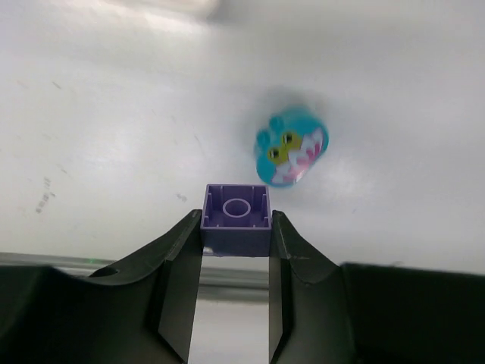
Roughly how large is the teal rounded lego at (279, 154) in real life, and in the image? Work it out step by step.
Physical size ≈ 6.2 cm
Opposite edges: (259, 178), (314, 115)
Size in the image = √((314 − 259)² + (178 − 115)²) = 84 px
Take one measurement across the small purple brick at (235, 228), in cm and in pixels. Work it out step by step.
Physical size ≈ 3.5 cm
Opposite edges: (235, 255), (236, 185)
Size in the image = √((236 − 235)² + (255 − 185)²) = 70 px
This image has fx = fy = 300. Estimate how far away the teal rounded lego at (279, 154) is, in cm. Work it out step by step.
Depth = focal length × physical size / size in the image = 300 × 6.2 / 84 = 22.1 cm
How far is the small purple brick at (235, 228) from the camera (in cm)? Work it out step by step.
Depth = focal length × physical size / size in the image = 300 × 3.5 / 70 = 15.0 cm
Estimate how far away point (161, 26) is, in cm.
20.8
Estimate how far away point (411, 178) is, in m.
0.275
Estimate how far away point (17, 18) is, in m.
0.201
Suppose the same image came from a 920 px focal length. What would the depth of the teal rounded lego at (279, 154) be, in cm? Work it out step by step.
Depth = focal length × physical size / size in the image = 920 × 6.2 / 84 = 67.9 cm
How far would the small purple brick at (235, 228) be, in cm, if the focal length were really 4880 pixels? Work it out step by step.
Depth = focal length × physical size / size in the image = 4880 × 3.5 / 70 = 244.0 cm
